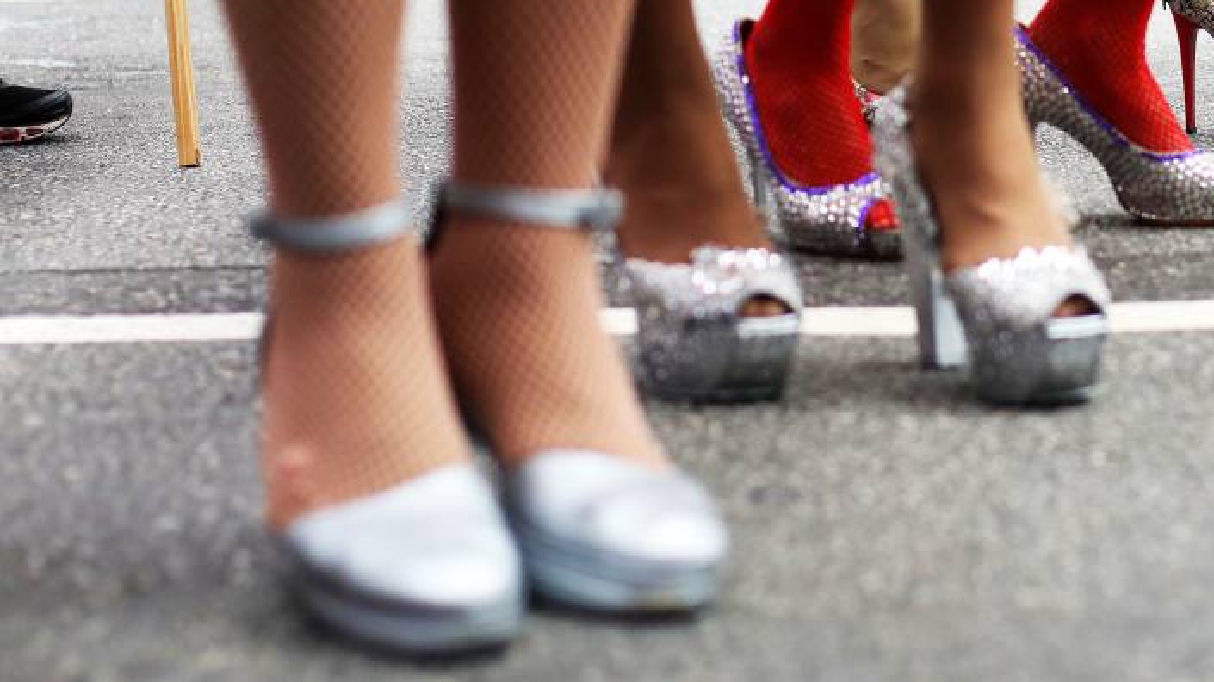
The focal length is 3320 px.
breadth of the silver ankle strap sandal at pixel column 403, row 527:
0.1 meters
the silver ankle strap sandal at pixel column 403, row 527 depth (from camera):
1.6 meters
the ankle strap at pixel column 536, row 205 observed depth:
1.7 meters
